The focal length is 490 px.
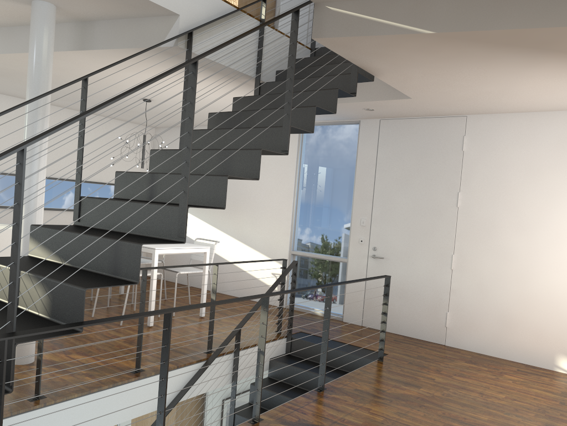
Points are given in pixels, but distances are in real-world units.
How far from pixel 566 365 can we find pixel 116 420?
11.7ft

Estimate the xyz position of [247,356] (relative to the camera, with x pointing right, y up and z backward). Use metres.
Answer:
(-0.31, -1.10, -4.15)

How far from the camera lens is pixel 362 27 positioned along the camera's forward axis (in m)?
2.79

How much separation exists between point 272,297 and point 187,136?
3945 mm

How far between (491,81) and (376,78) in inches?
45.0

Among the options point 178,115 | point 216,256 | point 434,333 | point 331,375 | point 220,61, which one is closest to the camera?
point 220,61

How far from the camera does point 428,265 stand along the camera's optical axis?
4818 mm

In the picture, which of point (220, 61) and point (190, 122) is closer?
point (190, 122)

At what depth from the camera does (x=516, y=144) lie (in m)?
4.37

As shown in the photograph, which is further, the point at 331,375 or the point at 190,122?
the point at 331,375

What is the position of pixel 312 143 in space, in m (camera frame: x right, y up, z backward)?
(0.33, 0.96, -5.73)

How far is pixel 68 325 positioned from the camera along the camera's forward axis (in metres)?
1.78

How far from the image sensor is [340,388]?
3.35 m

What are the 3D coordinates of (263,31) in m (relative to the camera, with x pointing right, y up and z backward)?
(-0.16, 1.53, -3.87)

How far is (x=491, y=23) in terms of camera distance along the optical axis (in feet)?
8.37

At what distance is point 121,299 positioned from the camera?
559 cm

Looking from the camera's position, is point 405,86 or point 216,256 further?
point 216,256

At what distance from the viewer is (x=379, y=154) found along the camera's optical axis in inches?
202

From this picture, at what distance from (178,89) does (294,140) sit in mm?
1681

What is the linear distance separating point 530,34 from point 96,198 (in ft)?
8.06

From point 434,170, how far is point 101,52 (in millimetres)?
3143

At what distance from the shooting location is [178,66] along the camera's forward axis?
2.15m

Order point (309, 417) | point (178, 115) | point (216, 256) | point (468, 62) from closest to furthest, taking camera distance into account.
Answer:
point (309, 417)
point (468, 62)
point (178, 115)
point (216, 256)
